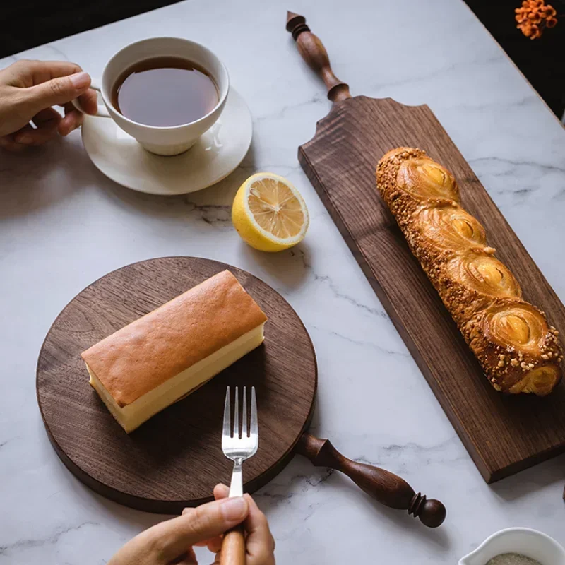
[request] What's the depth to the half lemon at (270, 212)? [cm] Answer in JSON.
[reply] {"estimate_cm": 87.4}
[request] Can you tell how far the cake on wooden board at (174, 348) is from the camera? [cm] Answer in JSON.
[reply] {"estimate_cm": 77.1}
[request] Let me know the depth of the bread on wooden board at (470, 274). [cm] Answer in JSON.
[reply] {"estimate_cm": 82.2}
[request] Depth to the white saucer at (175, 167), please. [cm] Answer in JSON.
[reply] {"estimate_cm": 91.7}
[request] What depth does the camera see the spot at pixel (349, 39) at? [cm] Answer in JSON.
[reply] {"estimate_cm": 103.7}
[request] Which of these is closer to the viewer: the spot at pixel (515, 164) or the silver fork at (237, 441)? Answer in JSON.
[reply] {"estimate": "silver fork at (237, 441)"}
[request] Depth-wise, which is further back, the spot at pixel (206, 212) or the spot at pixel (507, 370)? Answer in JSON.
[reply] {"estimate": "spot at pixel (206, 212)"}
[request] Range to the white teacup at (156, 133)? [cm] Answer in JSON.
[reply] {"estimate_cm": 86.8}
